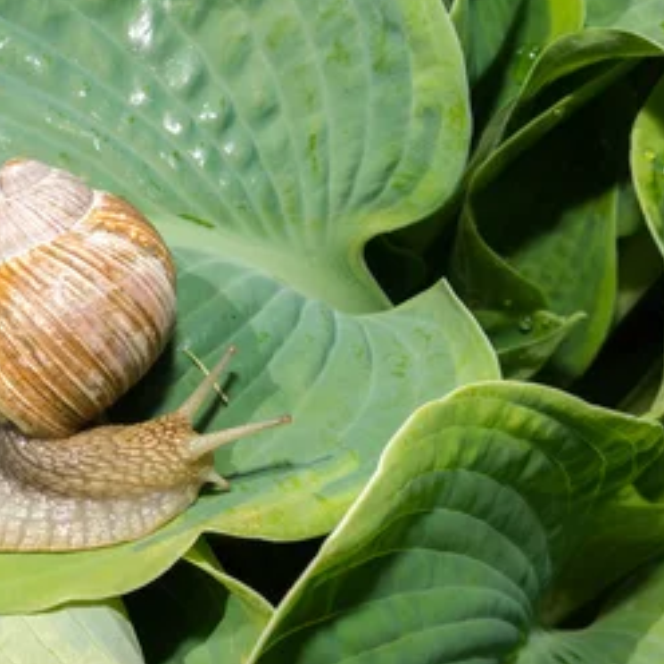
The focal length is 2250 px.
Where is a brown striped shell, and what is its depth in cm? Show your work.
Position in the image: (57, 298)
Opposite edges: (44, 164), (68, 432)
Span in the image = √((68 − 44)² + (432 − 164)²) = 269 px
Physical span ≈ 4.0 cm
Depth = focal length × physical span ÷ span in the image = 2250 × 4.0 ÷ 269 = 33.5 cm
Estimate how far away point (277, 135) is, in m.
0.352
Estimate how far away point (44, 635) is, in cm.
32.0
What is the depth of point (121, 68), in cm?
35.4
